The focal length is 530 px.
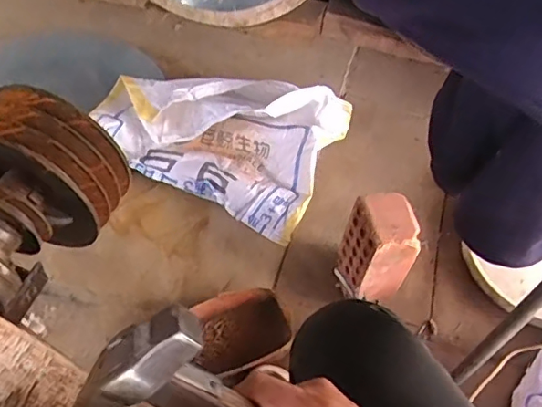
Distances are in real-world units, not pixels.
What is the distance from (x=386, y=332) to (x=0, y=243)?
1.337 feet

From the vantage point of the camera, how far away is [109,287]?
98.8 centimetres

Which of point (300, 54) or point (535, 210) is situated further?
point (300, 54)

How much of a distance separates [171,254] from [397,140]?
59.9 cm

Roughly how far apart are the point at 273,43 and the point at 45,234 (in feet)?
2.920

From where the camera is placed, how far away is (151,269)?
1.011m

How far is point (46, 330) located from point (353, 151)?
0.722 metres

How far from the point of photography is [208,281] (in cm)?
100.0

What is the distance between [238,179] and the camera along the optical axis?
1.053 metres

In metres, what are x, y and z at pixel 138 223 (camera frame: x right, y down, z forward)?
(-0.260, 0.038, 1.046)

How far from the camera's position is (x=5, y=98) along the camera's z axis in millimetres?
595

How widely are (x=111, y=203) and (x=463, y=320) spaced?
67.8cm

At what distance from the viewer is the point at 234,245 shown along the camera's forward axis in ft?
3.331

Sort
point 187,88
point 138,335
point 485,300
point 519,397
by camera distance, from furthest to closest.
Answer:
point 187,88
point 485,300
point 519,397
point 138,335

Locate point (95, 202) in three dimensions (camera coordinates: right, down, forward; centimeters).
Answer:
(-20.1, -0.2, 61.2)

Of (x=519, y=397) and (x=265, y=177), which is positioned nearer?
(x=519, y=397)

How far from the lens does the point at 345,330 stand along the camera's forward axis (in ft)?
1.641

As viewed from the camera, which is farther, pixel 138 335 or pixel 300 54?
pixel 300 54

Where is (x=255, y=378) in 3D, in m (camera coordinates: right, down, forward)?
(-0.009, 0.108, 0.332)

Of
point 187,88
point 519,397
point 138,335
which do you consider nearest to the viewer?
point 138,335

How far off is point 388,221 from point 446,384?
387mm

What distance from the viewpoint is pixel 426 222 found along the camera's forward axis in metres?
1.118

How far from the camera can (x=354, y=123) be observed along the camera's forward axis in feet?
4.104
